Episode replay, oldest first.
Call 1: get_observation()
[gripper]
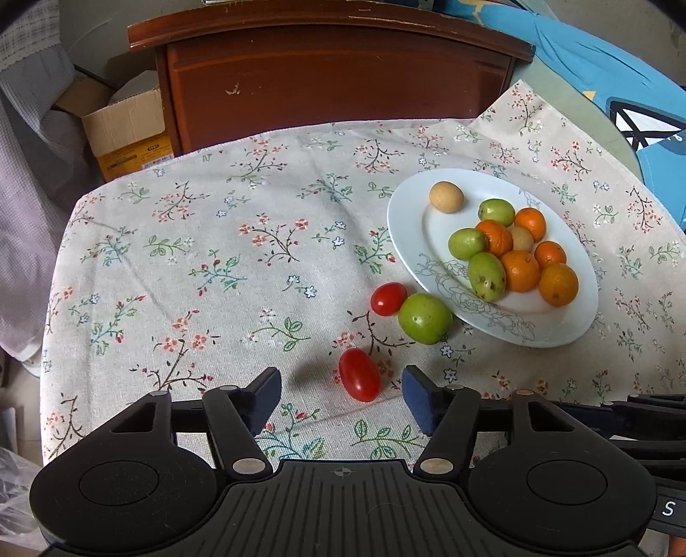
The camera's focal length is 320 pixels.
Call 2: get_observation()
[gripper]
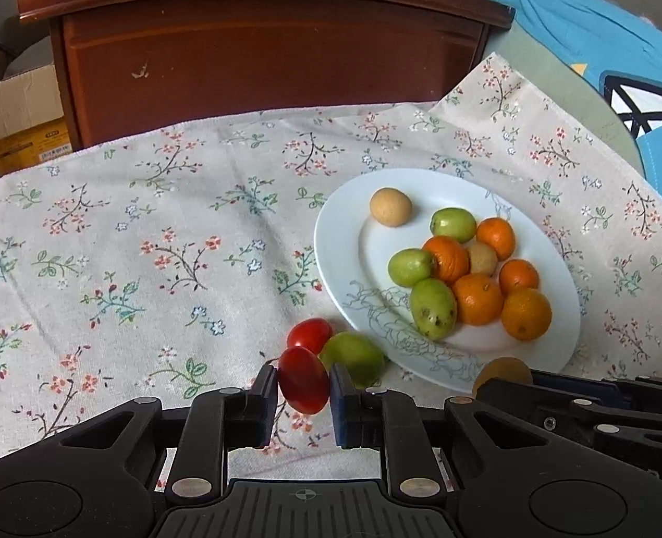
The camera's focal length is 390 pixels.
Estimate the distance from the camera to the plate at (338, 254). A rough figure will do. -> 25 centimeters.
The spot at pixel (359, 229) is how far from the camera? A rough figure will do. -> 27 centimeters.
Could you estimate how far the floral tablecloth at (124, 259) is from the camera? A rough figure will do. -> 23 centimeters.
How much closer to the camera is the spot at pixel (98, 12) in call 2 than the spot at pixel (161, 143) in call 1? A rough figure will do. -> 18 centimeters.
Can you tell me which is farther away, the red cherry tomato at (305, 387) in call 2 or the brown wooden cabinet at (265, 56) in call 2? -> The brown wooden cabinet.
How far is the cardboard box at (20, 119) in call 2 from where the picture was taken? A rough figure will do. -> 32 centimeters.
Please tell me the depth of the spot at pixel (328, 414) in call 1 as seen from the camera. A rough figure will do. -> 17 centimeters.
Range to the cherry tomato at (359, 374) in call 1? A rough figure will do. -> 17 centimeters.
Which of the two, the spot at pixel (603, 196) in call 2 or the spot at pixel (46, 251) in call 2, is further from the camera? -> The spot at pixel (603, 196) in call 2.
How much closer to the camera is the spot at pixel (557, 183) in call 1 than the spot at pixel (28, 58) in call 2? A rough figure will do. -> 6 centimeters.
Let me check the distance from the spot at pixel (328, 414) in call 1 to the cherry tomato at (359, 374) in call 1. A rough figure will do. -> 3 centimeters.
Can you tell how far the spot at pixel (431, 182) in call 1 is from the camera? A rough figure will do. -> 29 centimeters.
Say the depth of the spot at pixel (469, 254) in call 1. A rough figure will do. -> 22 centimeters.
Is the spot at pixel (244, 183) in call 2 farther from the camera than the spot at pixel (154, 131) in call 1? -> No.
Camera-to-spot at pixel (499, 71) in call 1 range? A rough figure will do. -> 33 centimeters.
